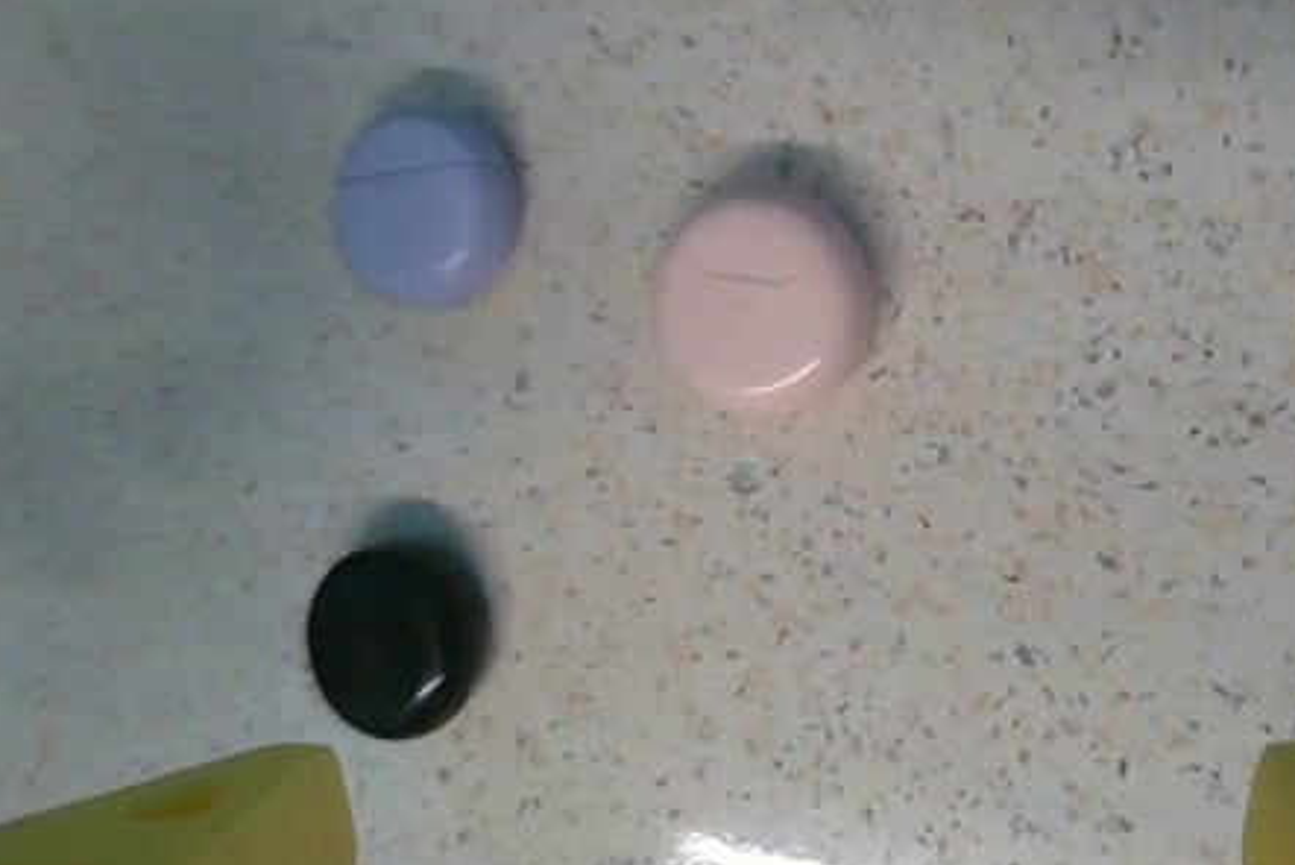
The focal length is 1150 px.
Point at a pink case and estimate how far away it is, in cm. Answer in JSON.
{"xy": [769, 306], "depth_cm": 23.9}
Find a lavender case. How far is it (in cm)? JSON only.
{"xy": [426, 209], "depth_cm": 27.1}
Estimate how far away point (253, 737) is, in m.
0.320
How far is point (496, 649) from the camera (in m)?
0.289
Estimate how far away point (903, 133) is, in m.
0.249
